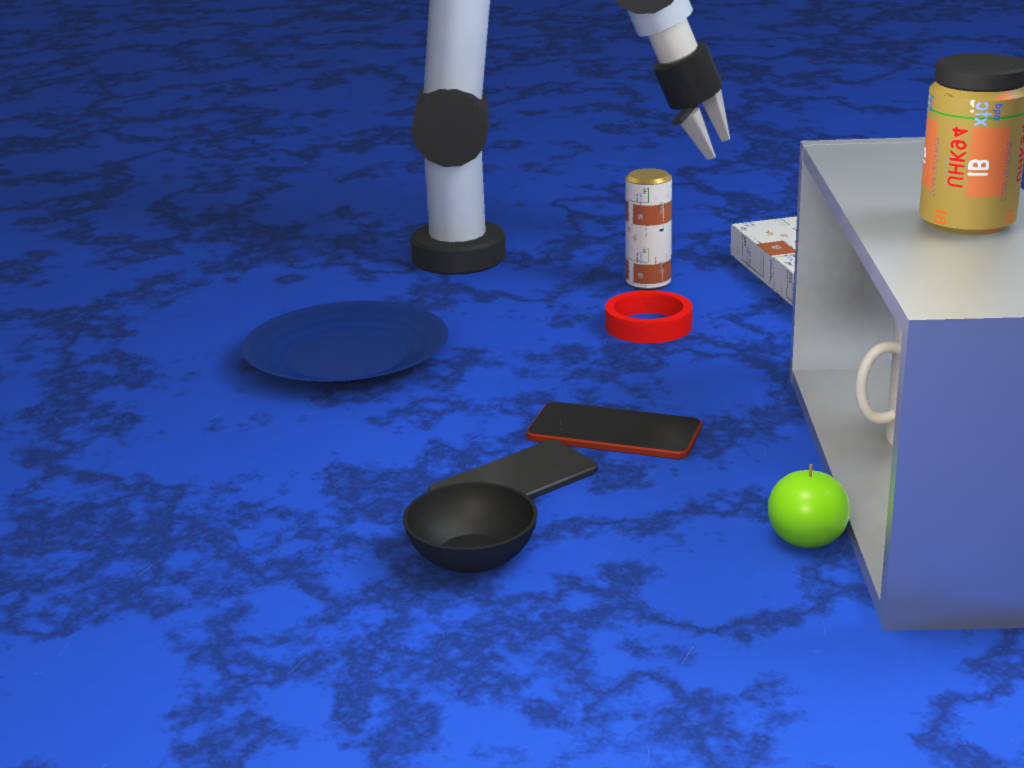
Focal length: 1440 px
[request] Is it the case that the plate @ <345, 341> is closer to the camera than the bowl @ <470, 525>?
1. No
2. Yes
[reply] 1
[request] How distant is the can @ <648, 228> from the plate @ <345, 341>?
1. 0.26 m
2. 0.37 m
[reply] 2
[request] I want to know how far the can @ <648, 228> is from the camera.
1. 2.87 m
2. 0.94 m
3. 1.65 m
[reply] 3
